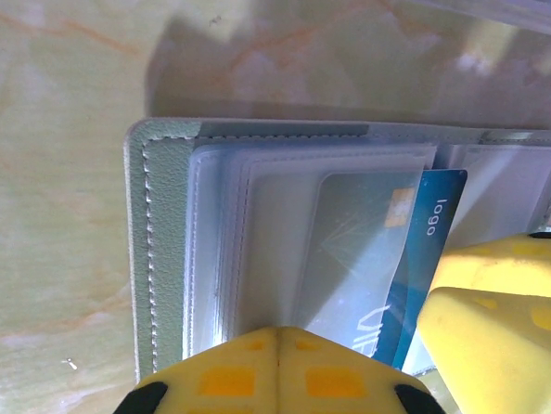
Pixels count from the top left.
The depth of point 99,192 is 0.07 metres.
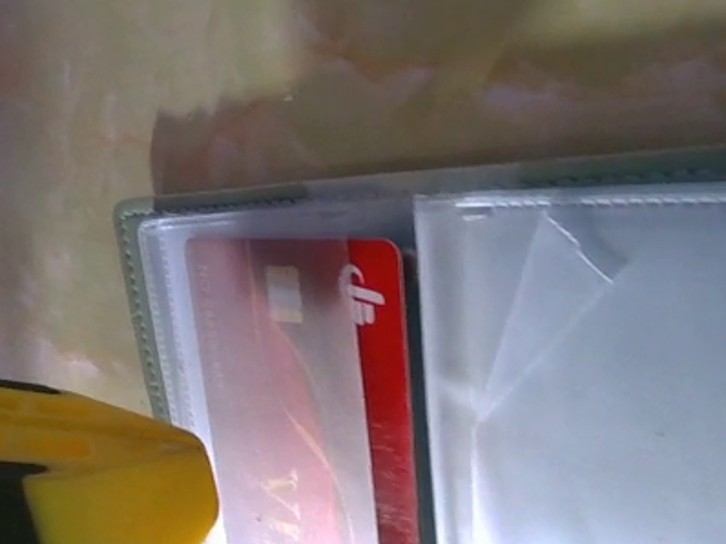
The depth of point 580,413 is 0.10 metres.
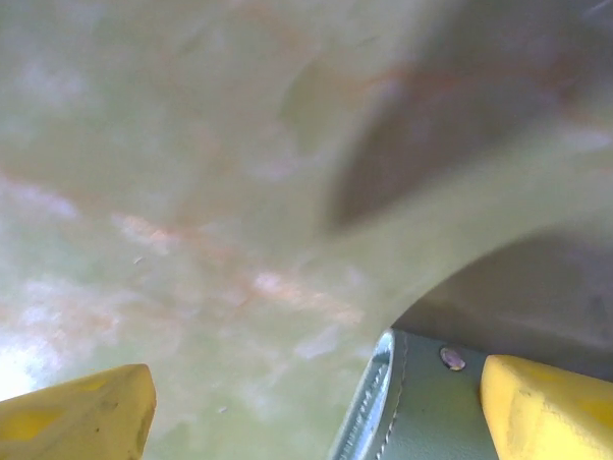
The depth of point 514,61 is 0.09 metres.
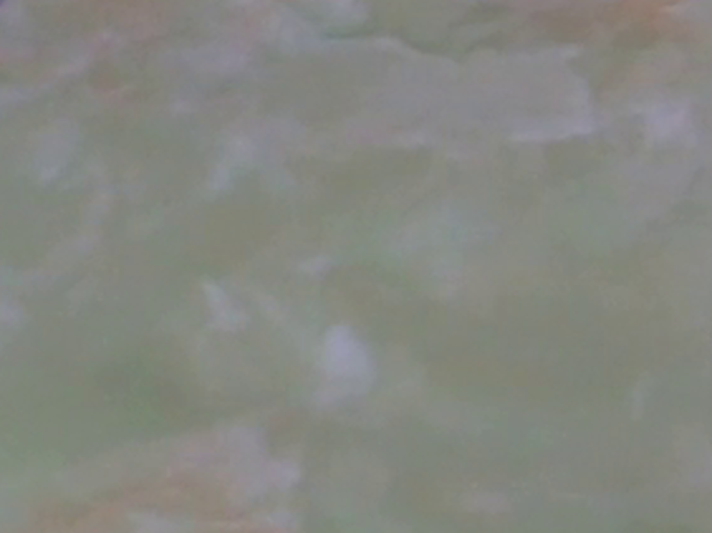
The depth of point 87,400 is 0.20 metres.
